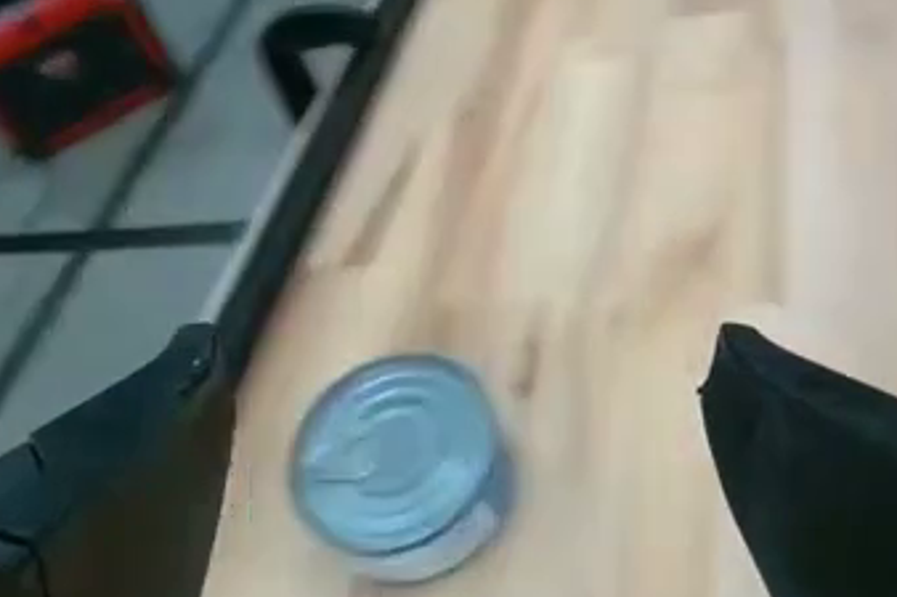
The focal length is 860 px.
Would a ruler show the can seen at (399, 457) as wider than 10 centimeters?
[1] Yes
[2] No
2
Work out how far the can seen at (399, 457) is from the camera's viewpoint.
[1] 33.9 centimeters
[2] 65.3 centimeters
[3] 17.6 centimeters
1
